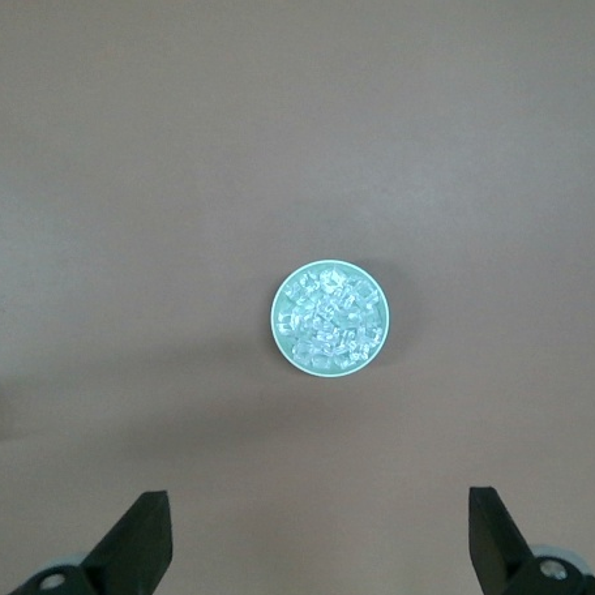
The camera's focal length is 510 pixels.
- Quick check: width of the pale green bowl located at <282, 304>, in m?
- The physical width of the pale green bowl located at <282, 304> comes out to 0.135 metres.
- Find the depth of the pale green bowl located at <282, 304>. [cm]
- The camera sees the pale green bowl located at <282, 304> at a depth of 58.0 centimetres.
